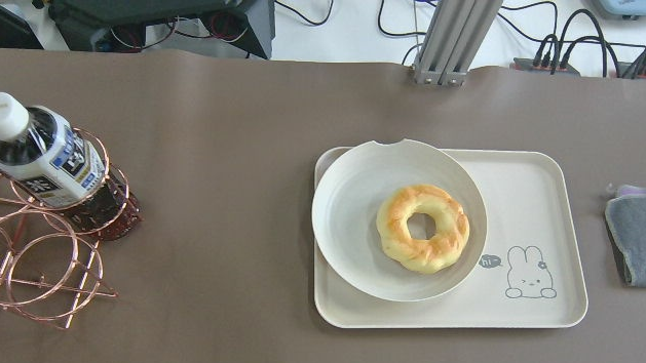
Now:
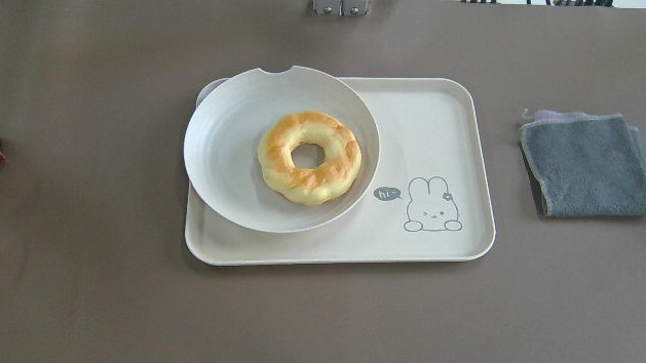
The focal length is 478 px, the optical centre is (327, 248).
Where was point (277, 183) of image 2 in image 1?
[398, 253]
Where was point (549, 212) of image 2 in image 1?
[633, 283]
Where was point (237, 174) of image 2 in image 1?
[355, 240]
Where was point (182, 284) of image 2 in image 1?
[312, 344]
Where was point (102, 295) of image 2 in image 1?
[241, 353]
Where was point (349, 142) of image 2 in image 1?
[460, 215]
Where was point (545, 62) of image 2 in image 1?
[624, 136]
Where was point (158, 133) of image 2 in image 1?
[280, 197]
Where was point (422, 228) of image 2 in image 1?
[521, 295]
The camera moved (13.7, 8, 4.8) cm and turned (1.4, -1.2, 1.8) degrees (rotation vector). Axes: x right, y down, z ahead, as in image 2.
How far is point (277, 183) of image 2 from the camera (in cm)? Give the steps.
Same point in image 1: (398, 253)
Lens distortion: small
Without the rotation = (398, 253) rotated by (-1.4, 1.2, -1.8) degrees = (409, 262)
Disparity in x = 409 - 277 = 132 px
Pixels from centre = 409 - 327 = 82 px
Depth = (focal length × move right - pixels from centre × move ahead) / disparity = (478 × 13.7 - 82 × 4.8) / 132 = (6548.6 - 393.6) / 132 = 6155 / 132 = 46.6 cm
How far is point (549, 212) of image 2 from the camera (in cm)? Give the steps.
Same point in image 1: (633, 283)
Lens distortion: small
Without the rotation = (633, 283) rotated by (-1.4, 1.2, -1.8) degrees = (649, 285)
Disparity in x = 649 - 549 = 100 px
Pixels from centre = 649 - 327 = 322 px
Depth = (focal length × move right - pixels from centre × move ahead) / disparity = (478 × 13.7 - 322 × 4.8) / 100 = (6548.6 - 1545.6) / 100 = 5003 / 100 = 50.0 cm
